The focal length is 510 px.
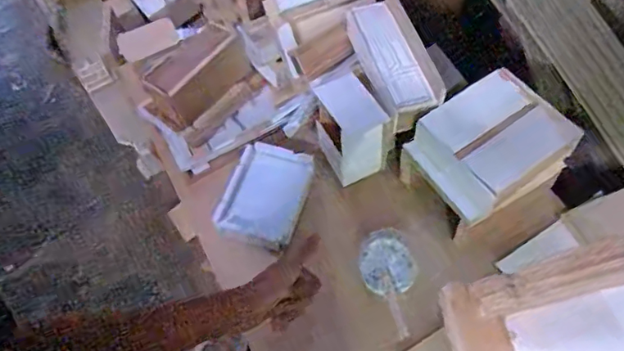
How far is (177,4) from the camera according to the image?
4.765 feet

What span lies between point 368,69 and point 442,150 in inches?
7.35

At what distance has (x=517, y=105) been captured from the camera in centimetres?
71.8

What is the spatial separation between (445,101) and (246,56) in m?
0.349

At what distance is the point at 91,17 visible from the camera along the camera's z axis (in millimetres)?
1614

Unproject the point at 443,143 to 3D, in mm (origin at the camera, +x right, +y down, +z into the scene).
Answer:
(188, -46, 718)

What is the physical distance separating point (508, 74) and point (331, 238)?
370mm

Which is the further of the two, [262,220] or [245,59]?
[245,59]

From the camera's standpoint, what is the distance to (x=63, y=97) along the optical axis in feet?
4.720

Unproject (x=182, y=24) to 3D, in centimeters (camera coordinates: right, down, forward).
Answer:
(-37.9, -44.3, 149.1)

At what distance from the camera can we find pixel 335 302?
29.58 inches

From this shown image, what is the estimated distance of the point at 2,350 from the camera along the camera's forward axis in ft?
1.459

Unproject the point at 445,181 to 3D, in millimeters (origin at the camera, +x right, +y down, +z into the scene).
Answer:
(194, 8, 732)

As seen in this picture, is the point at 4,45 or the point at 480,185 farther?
the point at 4,45

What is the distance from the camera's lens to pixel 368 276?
756 mm

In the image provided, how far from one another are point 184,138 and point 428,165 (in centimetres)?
39.3

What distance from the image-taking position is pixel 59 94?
1.431 meters

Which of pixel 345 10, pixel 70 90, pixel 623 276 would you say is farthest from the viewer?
pixel 70 90

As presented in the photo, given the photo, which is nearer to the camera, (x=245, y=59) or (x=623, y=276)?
(x=623, y=276)

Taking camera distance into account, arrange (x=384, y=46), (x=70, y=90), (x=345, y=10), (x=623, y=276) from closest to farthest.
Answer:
(x=623, y=276), (x=384, y=46), (x=345, y=10), (x=70, y=90)

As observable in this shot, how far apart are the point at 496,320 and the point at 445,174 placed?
48.9cm

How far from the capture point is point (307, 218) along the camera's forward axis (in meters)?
0.802

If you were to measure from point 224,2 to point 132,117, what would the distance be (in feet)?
2.079
